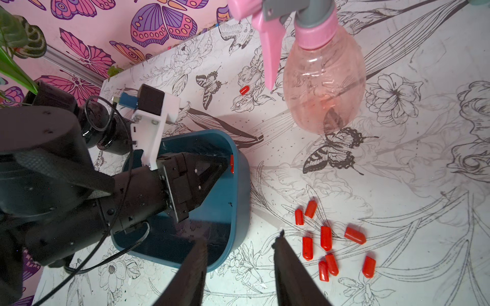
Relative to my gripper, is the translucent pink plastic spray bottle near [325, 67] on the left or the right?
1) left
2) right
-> 2) right
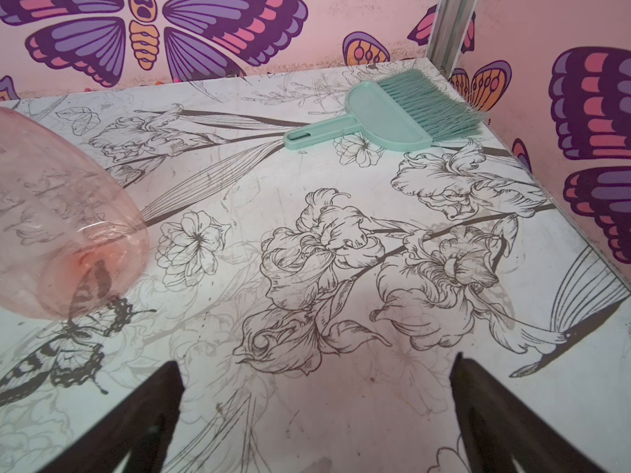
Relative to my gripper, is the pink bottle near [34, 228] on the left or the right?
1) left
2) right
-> 1) left
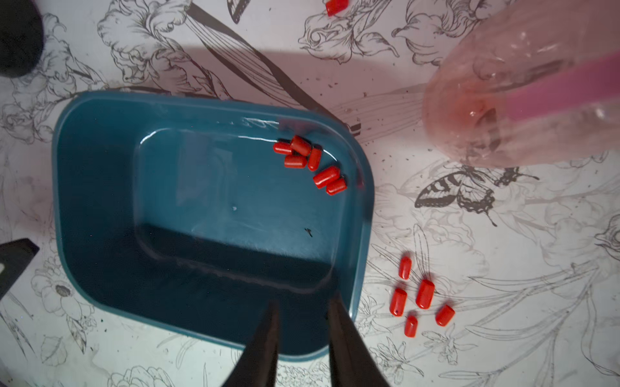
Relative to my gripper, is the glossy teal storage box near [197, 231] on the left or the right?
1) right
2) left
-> 2) left
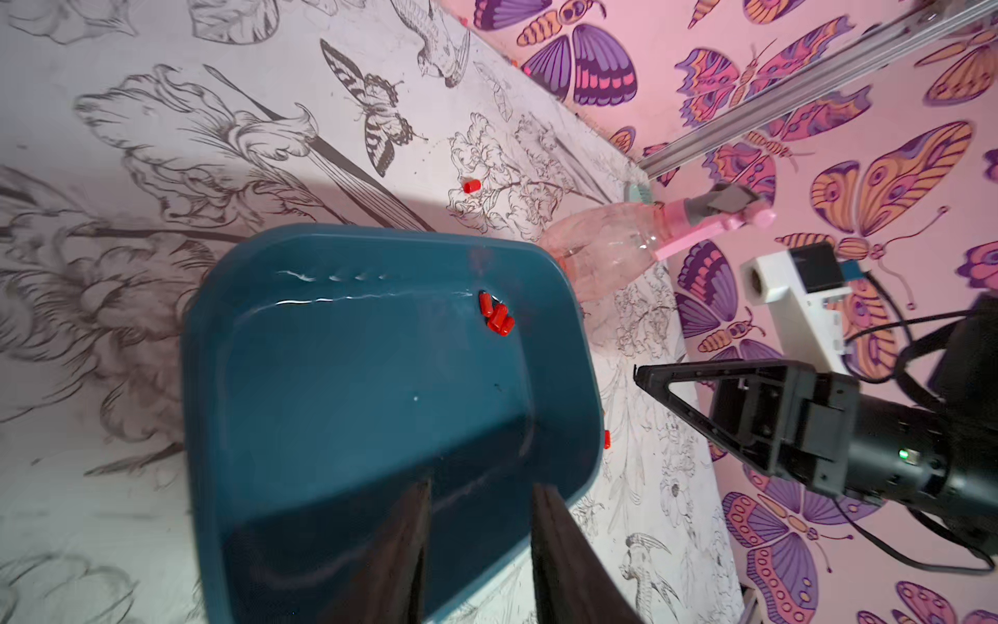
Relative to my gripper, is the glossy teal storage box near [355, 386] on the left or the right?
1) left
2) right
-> 1) left
